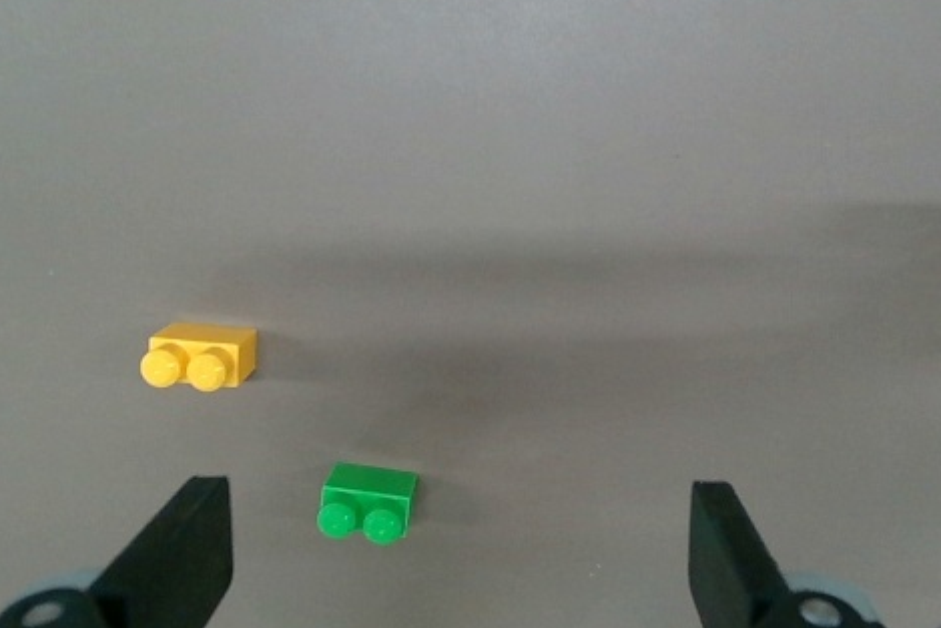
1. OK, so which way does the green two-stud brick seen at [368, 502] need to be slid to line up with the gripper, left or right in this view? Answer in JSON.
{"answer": "right"}
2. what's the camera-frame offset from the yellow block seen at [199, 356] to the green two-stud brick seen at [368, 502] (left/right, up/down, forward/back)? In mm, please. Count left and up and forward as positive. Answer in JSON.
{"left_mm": -110, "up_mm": -107, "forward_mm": 20}
